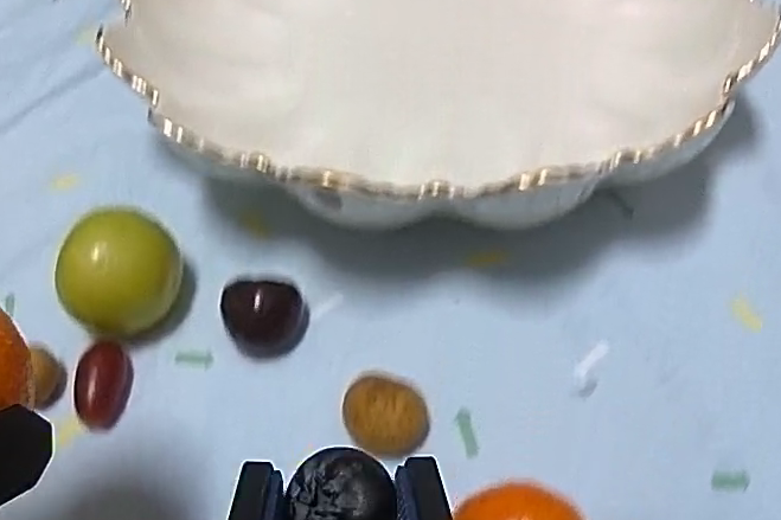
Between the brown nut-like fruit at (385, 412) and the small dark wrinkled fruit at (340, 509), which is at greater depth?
The brown nut-like fruit.

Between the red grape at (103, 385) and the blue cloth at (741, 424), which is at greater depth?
The red grape.

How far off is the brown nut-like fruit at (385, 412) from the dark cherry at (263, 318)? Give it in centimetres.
5.7 cm.

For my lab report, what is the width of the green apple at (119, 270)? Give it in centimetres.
4.8 cm.

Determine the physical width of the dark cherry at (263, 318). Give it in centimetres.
3.1 cm.

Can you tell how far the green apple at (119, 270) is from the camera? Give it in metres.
0.250 m.

